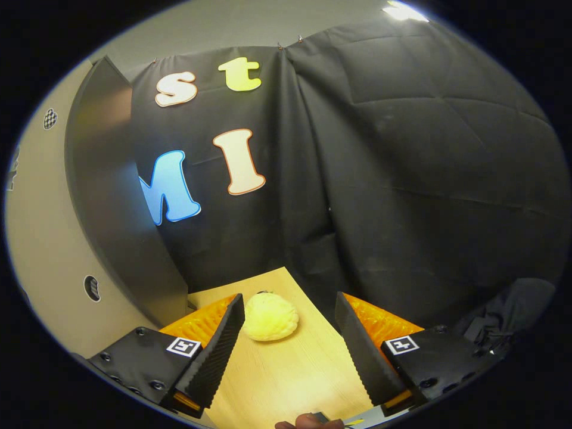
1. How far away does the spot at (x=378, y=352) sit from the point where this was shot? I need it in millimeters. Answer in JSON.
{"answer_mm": 59}
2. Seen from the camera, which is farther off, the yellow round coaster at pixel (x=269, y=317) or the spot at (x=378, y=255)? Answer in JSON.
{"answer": "spot at (x=378, y=255)"}
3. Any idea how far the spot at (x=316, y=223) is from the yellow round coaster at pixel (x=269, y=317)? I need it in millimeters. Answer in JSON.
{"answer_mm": 527}
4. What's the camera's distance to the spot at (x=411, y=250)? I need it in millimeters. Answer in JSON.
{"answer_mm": 583}
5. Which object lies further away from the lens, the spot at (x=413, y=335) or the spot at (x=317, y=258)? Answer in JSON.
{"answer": "spot at (x=317, y=258)"}
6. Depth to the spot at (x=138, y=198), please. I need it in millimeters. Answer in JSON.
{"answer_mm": 402}
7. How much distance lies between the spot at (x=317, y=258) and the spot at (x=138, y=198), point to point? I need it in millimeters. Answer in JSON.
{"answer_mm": 794}
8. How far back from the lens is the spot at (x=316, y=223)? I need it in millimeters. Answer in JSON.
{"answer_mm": 839}
